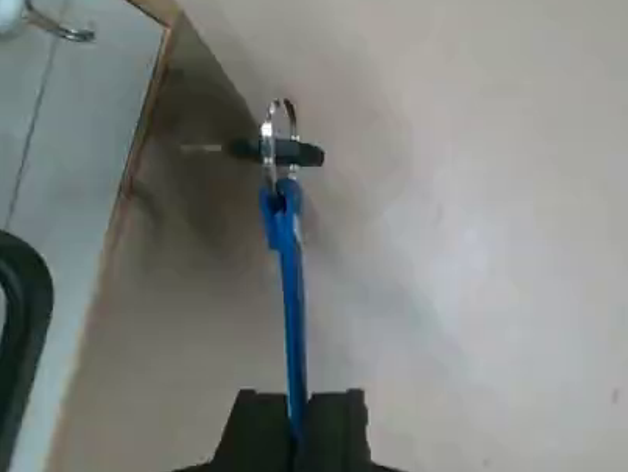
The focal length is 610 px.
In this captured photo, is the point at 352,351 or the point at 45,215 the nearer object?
the point at 45,215

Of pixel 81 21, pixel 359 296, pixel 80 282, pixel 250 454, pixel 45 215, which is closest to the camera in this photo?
pixel 250 454

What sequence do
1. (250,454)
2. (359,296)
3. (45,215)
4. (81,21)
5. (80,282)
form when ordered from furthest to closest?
(359,296), (80,282), (45,215), (81,21), (250,454)

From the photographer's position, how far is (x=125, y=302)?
12.78 inches

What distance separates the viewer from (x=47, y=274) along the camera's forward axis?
0.162 meters

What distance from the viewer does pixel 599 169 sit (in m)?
0.303

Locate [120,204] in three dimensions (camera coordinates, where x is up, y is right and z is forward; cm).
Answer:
(1.6, -9.8, 31.0)

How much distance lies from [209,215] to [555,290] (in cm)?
18.6

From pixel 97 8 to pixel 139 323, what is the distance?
172 mm

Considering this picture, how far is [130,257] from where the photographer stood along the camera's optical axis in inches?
12.64

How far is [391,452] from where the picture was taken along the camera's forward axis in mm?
330

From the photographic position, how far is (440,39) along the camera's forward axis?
0.298 m

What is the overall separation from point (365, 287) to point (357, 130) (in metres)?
0.082

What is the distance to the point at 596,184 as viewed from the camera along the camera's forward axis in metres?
0.304

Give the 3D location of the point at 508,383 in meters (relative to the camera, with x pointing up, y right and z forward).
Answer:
(-0.080, 0.105, 0.321)

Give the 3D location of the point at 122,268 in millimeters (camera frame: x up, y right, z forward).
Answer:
(-17, -101, 322)

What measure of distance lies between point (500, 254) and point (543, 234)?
24 mm

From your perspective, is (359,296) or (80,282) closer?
(80,282)

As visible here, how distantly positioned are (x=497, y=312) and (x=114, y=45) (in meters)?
0.224

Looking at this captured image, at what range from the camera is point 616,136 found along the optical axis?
30.0 cm

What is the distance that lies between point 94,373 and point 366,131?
195 millimetres

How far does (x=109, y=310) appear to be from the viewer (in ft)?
1.067

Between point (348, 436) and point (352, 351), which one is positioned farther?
point (352, 351)
